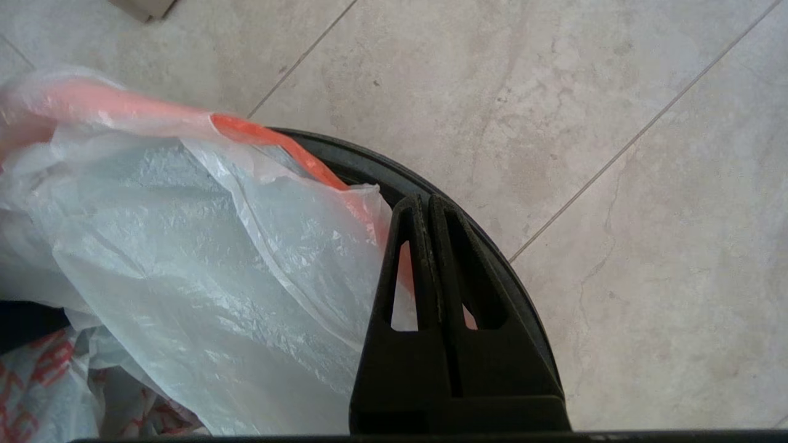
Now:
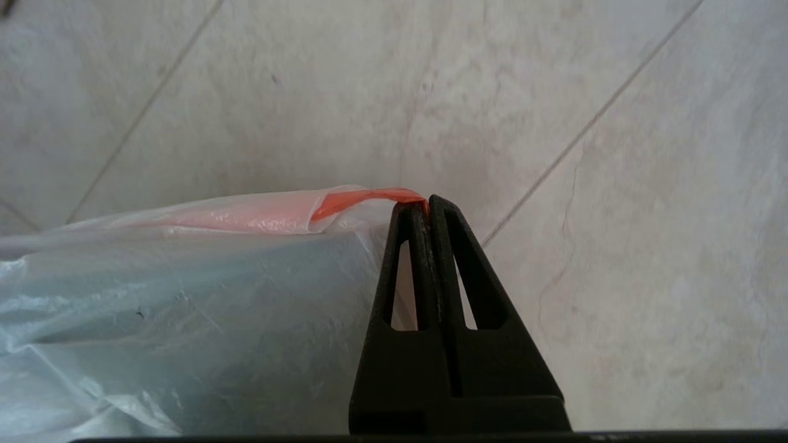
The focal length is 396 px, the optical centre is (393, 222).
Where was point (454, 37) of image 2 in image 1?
[526, 63]
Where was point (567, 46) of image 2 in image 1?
[617, 77]
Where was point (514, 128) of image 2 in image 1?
[570, 139]
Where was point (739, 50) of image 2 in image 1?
[758, 91]
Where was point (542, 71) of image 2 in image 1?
[596, 95]
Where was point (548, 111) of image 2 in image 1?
[599, 127]
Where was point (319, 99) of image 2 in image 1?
[411, 102]
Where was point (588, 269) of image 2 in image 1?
[626, 260]
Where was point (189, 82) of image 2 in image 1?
[305, 80]
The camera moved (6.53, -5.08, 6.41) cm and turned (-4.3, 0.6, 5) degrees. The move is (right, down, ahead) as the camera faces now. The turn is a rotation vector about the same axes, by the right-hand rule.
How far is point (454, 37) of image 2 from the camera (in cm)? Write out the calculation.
Match in image 1: (526, 63)
Lens distortion: small
Without the rotation = (526, 63) rotated by (4.3, -0.6, -5) degrees = (510, 17)
Disparity in x = 510 − 454 = 56 px
Pixels from centre = 510 − 393 = 117 px
Depth = (focal length × move right − pixels from centre × move ahead) / disparity = (396 × 6.53 − 117 × 6.41) / 56 = (2585.88 − 749.97) / 56 = 1835.91 / 56 = 32.8 cm
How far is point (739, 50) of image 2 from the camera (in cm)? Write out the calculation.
Match in image 1: (758, 91)
Lens distortion: small
Without the rotation = (758, 91) rotated by (4.3, -0.6, -5) degrees = (747, 26)
Disparity in y = 26 − 50 = -24 px
Pixels from centre = 26 − 222 = -196 px
Depth = (focal length × move down − pixels from centre × move ahead) / disparity = (396 × (-5.08) − (-196) × 6.41) / (-24) = (-2011.68 − (-1256.36)) / (-24) = -755.32 / (-24) = 31.5 cm
